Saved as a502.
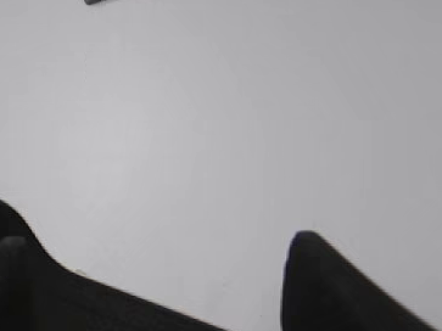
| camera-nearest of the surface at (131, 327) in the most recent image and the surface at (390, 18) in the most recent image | surface at (390, 18) in the most recent image |
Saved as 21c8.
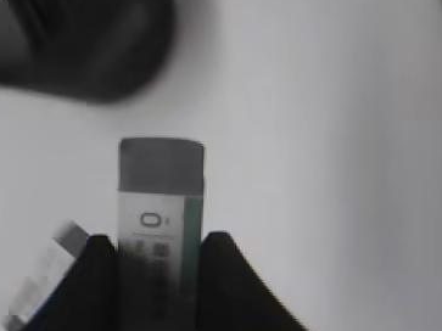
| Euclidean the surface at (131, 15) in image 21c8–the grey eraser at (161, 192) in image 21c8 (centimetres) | 14.9 |
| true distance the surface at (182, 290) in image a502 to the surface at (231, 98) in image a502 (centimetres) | 11.6 |
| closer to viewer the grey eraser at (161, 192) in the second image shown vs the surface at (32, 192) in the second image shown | grey eraser at (161, 192) in the second image shown |
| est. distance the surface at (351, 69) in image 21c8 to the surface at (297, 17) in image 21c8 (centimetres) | 3.4 |
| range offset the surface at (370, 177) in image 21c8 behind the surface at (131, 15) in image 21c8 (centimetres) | 3.6 |
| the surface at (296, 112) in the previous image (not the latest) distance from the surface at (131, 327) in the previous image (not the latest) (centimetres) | 75.7 |
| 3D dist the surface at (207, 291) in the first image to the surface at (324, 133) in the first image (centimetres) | 11.2 |
